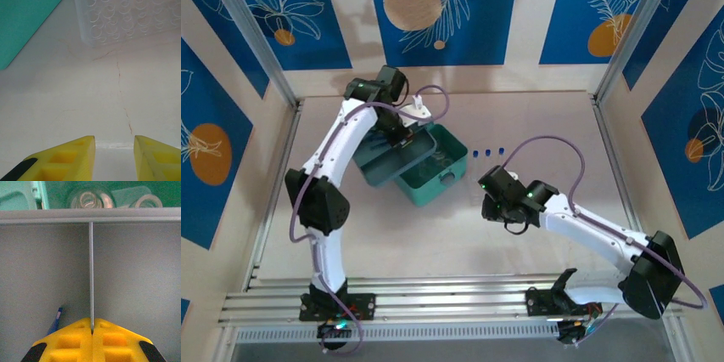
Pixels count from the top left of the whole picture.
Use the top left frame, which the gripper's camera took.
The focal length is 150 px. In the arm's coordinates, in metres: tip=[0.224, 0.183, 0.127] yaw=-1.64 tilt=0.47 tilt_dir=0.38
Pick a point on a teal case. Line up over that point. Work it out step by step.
Teal case: pixel (19, 26)
Where the gripper would land: (131, 111)
Error right in the picture ≈ -0.149 m
Error up in the picture ≈ 0.114 m
Picture right, in the arm's axes = (cos(yaw), sin(yaw)) = (cos(-1.64), sin(-1.64)) = (-0.069, -0.998)
Picture up, in the arm's axes = (-sin(yaw), cos(yaw)) = (0.998, -0.069)
Move = error right * picture right + error up * picture up = -0.149 * (-0.069, -0.998) + 0.114 * (0.998, -0.069) = (0.124, 0.141) m
Target = tip + move = (0.224, 0.183) + (0.124, 0.141) = (0.348, 0.324) m
Distance to move = sqrt(0.124^2 + 0.141^2) = 0.188 m
Lined up before the move (within 0.02 m)? 0.188 >= 0.02, so no
